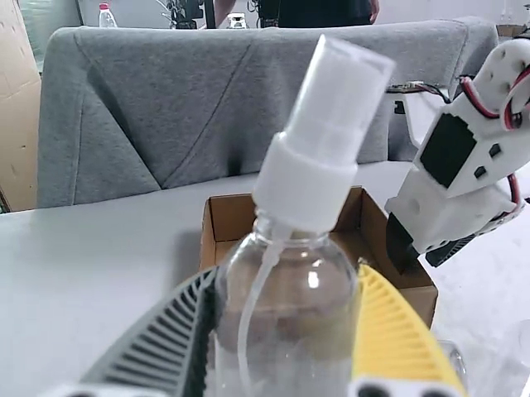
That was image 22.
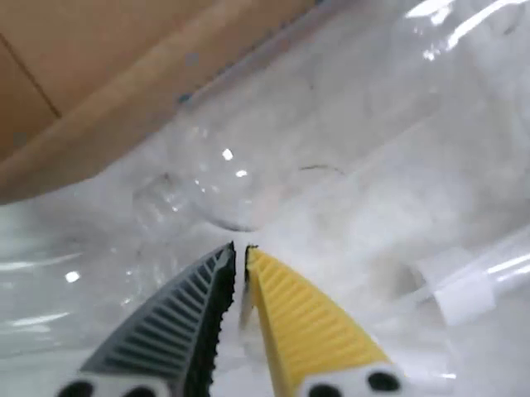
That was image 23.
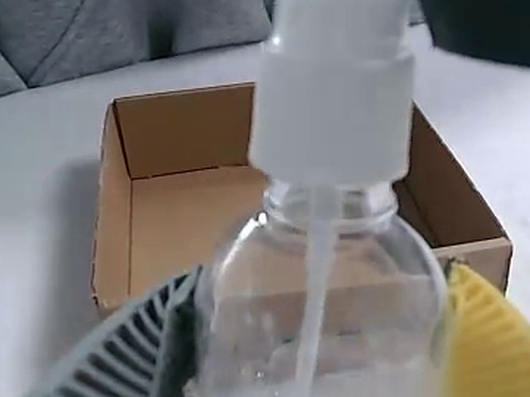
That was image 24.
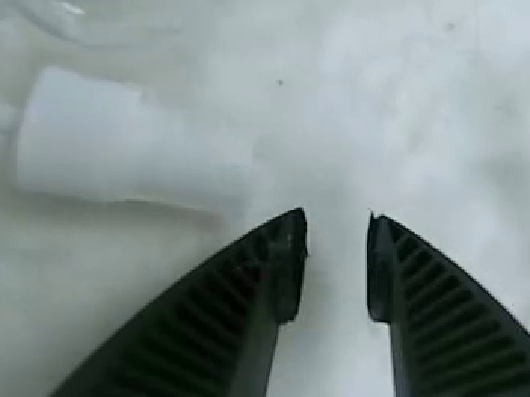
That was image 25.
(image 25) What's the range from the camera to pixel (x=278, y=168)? Roughly 0.157 metres.
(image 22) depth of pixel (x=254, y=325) Roughly 0.090 metres.
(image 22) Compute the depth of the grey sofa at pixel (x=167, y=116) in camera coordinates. Roughly 0.441 metres.
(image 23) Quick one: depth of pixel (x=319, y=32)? Roughly 0.118 metres.
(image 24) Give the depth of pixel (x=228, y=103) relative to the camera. Roughly 0.391 metres.
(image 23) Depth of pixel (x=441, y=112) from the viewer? Roughly 0.119 metres.
